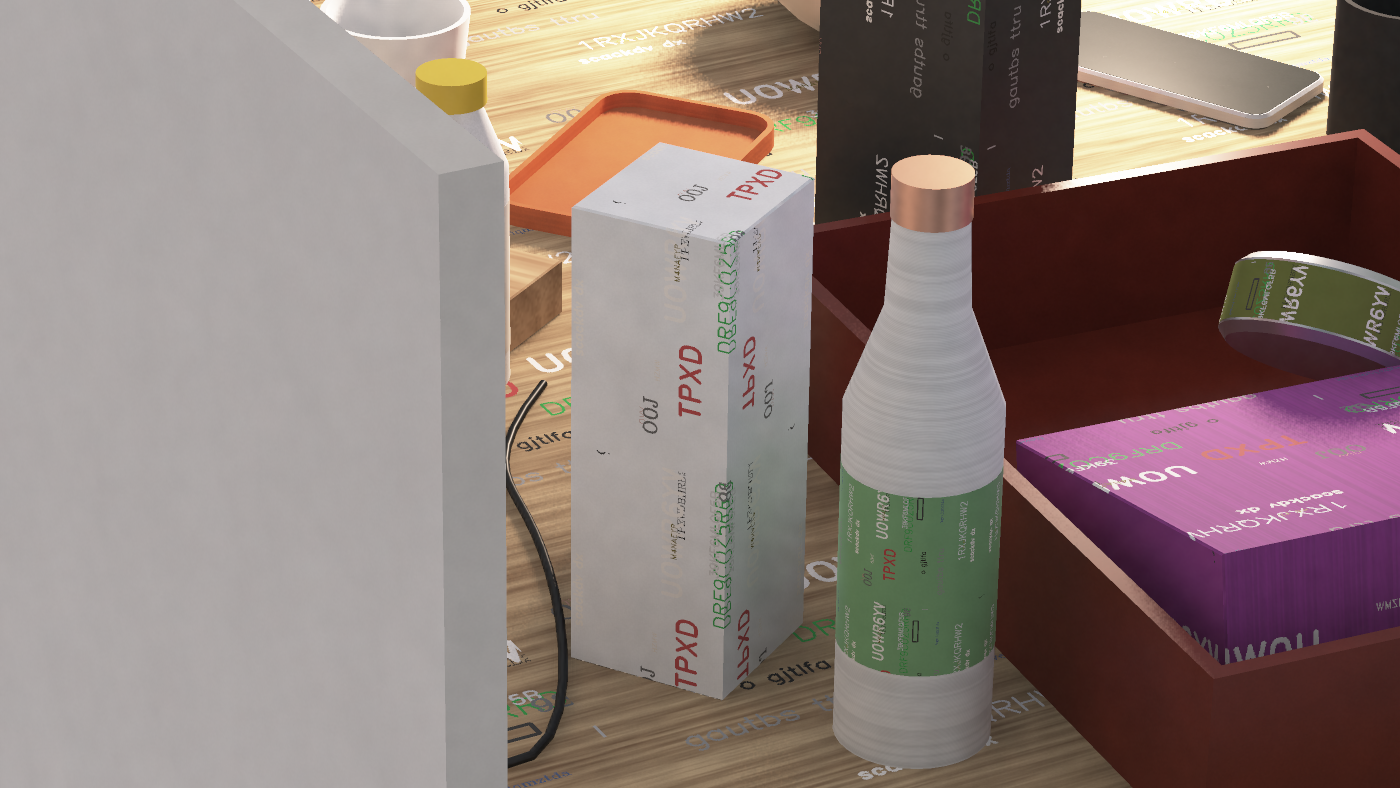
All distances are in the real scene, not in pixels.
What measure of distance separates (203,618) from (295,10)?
0.789 feet

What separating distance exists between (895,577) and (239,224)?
38.1 centimetres

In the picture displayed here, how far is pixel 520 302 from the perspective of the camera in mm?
2071

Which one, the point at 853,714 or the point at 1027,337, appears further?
the point at 1027,337

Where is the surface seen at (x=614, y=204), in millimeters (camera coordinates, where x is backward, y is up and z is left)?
(-1751, 70, 32)

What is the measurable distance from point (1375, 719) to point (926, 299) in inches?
8.89

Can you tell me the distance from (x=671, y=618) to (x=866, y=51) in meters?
0.40

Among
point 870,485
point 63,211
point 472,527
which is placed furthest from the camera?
point 870,485

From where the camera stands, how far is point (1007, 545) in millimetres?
1824

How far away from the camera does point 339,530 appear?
1.42 metres

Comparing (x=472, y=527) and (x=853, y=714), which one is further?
(x=853, y=714)

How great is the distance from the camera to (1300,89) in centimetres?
232.4

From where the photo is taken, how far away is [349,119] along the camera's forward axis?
4.410 ft

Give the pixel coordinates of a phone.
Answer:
(1190,73)

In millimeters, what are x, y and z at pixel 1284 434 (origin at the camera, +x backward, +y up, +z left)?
(-1850, -16, -228)

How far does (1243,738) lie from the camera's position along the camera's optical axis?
1.70 m

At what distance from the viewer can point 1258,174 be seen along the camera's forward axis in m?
2.09

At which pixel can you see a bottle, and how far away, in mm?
[920, 494], 1716 mm

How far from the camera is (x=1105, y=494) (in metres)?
1.80
